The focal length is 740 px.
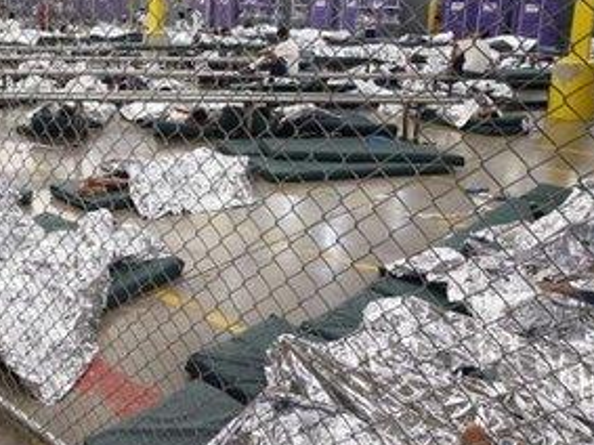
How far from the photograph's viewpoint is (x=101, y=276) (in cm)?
365

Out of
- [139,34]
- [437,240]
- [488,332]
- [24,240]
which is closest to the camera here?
[488,332]

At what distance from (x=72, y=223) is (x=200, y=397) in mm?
2112

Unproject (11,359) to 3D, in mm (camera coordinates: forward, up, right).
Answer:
(2959, -578, -1187)

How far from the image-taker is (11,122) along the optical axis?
9237 millimetres

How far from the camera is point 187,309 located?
13.0 ft

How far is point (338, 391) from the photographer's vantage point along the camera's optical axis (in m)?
2.68

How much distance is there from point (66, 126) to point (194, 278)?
14.5 ft

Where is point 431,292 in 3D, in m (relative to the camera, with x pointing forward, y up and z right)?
(4.01, -0.36, 0.67)

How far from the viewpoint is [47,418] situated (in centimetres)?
285

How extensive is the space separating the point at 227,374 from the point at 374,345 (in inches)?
24.1

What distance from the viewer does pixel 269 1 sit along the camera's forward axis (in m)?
16.9

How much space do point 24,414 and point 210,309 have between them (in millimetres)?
1465

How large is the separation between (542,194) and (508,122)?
379 centimetres

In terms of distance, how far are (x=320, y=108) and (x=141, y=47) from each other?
2.33 meters

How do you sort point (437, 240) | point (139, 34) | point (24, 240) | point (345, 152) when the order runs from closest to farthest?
point (24, 240) → point (437, 240) → point (345, 152) → point (139, 34)

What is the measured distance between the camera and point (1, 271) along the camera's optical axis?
3423 millimetres

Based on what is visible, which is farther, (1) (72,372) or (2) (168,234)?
(2) (168,234)

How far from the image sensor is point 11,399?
2.93 meters

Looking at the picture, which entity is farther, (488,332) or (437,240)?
(437,240)

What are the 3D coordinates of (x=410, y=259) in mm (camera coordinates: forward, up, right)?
(4296, -198, 611)

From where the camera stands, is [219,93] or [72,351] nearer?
[72,351]

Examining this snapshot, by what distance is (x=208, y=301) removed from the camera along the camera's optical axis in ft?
13.5
